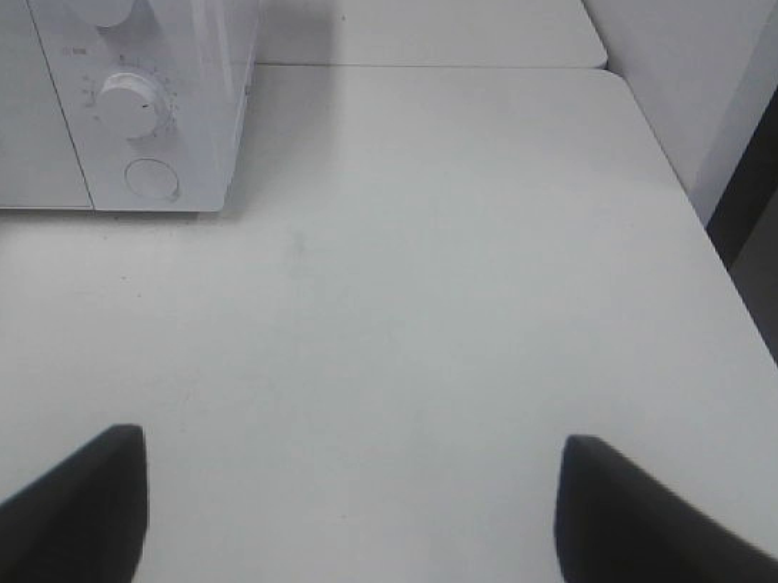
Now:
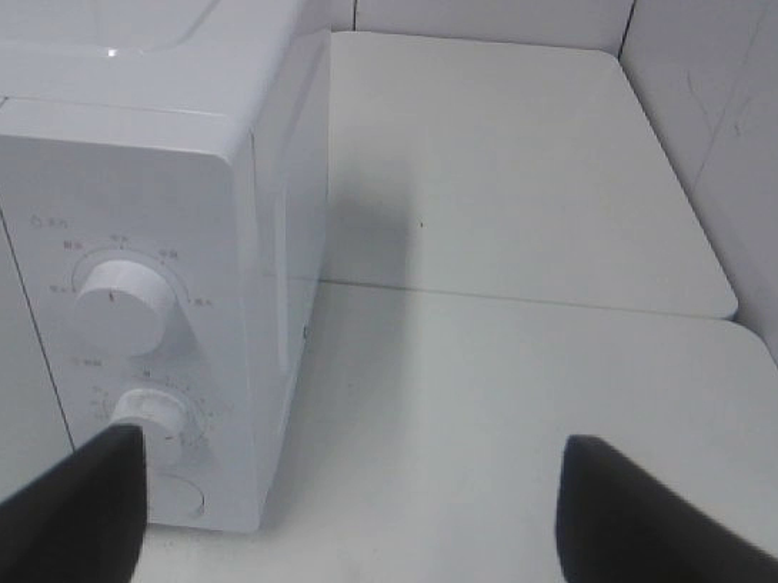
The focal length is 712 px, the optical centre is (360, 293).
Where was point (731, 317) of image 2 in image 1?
[602, 66]
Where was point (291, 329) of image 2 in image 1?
[233, 66]
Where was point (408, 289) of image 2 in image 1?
[333, 65]
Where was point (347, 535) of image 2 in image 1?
[293, 218]
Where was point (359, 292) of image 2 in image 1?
[291, 68]
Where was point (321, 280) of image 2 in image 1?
[258, 62]
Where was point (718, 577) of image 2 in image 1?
on the gripper
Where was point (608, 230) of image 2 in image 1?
[503, 11]
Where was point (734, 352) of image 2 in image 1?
[599, 87]
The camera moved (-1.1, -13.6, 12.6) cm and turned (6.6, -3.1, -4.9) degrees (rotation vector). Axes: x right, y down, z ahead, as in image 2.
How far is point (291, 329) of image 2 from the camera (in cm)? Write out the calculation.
Same point in image 1: (233, 66)
Lens distortion: small
Without the rotation = (233, 66) rotated by (-6.6, 3.1, 4.9) degrees = (291, 147)
Parallax in y = 147 − 329 = -182 px
Pixels from centre = 147 − 293 = -146 px
Depth = (focal length × move down − pixels from centre × move ahead) ÷ parallax = (712 × (-13.6) − (-146) × 12.6) ÷ (-182) = (-9683.2 − (-1839.6)) ÷ (-182) = -7843.6 ÷ (-182) = 43.1 cm
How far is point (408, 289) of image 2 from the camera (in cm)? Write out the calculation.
Same point in image 1: (333, 65)
Lens distortion: small
Without the rotation = (333, 65) rotated by (-6.6, 3.1, 4.9) degrees = (387, 153)
Parallax in y = 153 − 289 = -136 px
Pixels from centre = 153 − 293 = -140 px
Depth = (focal length × move down − pixels from centre × move ahead) ÷ parallax = (712 × (-13.6) − (-140) × 12.6) ÷ (-136) = (-9683.2 − (-1764)) ÷ (-136) = -7919.2 ÷ (-136) = 58.2 cm
